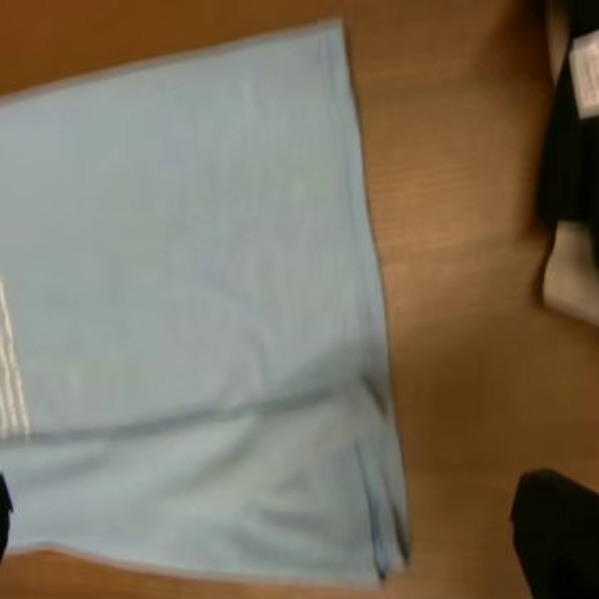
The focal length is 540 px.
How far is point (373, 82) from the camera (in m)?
0.299
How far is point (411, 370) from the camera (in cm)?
29.0
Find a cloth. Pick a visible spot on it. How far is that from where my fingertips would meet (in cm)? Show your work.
Where the fingertips would meet: pixel (258, 495), depth ≈ 9.5 cm
Cloth: pixel (59, 290), depth ≈ 35.5 cm
Ahead = object depth - fingertip depth = 35.5 - 9.5 = 26.0 cm
Right of the fingertips ≈ -13.2 cm
Down from the fingertips ≈ -3.9 cm
Total distance = √(ahead² + right² + down²) = √(26.0² + (-13.2)² + (-3.9)²) = 29.4 cm
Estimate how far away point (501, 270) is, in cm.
27.8
